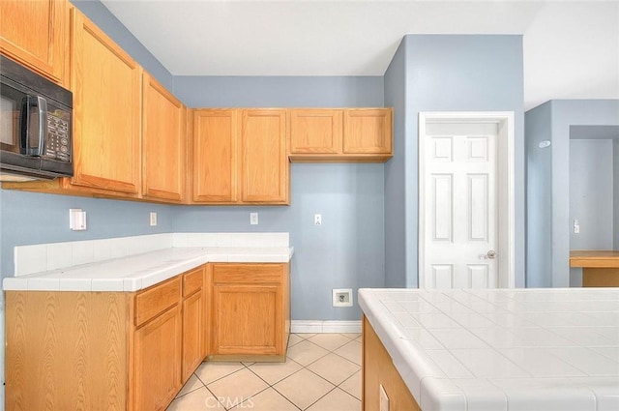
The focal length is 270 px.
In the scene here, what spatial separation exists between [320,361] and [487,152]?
228 centimetres

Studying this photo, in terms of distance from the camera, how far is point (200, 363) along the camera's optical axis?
2168 millimetres

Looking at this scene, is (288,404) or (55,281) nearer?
(55,281)

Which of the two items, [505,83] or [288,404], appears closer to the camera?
[288,404]

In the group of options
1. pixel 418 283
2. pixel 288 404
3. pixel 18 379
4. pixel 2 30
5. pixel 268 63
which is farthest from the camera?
pixel 268 63

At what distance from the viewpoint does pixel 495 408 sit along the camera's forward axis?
46 centimetres

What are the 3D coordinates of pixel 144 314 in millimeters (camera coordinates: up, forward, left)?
(-577, 1434, 871)

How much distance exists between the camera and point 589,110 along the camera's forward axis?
3.50 metres

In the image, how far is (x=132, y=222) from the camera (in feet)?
7.30

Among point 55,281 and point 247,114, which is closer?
point 55,281

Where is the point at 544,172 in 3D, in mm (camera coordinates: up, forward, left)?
(437, 3607, -3117)

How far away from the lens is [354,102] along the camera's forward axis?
2857 mm

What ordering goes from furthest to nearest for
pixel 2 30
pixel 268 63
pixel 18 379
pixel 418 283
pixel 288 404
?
pixel 268 63 → pixel 418 283 → pixel 288 404 → pixel 18 379 → pixel 2 30

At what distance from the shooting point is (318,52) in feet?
8.05

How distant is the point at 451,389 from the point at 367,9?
89.3 inches

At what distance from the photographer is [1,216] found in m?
1.29

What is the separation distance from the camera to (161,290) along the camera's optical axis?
1.59 m

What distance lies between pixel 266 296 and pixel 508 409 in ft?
6.43

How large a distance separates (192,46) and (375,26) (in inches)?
61.8

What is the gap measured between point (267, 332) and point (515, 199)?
7.45 feet

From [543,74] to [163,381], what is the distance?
14.3ft

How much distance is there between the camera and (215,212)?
9.44ft

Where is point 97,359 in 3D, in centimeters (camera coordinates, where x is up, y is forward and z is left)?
(-76, 134, 105)
